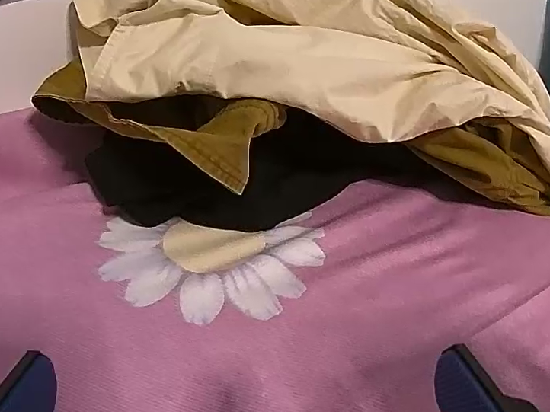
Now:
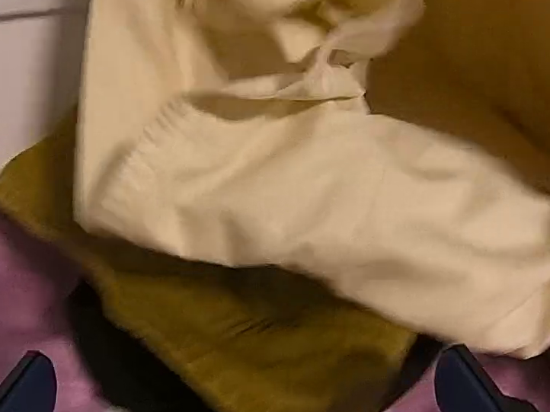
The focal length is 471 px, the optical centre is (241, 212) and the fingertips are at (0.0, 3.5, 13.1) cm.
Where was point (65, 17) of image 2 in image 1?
out of view
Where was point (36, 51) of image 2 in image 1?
[60, 14]
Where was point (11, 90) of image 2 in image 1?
[46, 38]
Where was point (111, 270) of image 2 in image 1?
[111, 115]
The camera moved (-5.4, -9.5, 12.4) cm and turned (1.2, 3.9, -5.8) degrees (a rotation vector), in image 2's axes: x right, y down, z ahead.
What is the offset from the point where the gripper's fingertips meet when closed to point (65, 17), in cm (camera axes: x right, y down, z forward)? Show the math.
Match in image 1: out of view, so can't triangulate
Depth: about 21.4 cm
Right of the camera: about -9.0 cm
Down from the camera: about -9.9 cm
From the fingertips = (right, down, depth) - fingertips = (-9.0, -9.9, 21.4) - (0.0, 3.5, 13.1) = (-9.0, -13.4, 8.3) cm
Would the fingertips close on that exact spot? no
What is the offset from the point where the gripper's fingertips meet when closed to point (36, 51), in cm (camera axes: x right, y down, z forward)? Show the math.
Match in image 1: (60, 14)
Lens distortion: too large to triangulate
Depth: about 21.5 cm
Right of the camera: about -10.6 cm
Down from the camera: about -8.2 cm
From the fingertips = (right, down, depth) - fingertips = (-10.6, -8.2, 21.5) - (0.0, 3.5, 13.1) = (-10.6, -11.7, 8.4) cm
Would the fingertips close on that exact spot? no
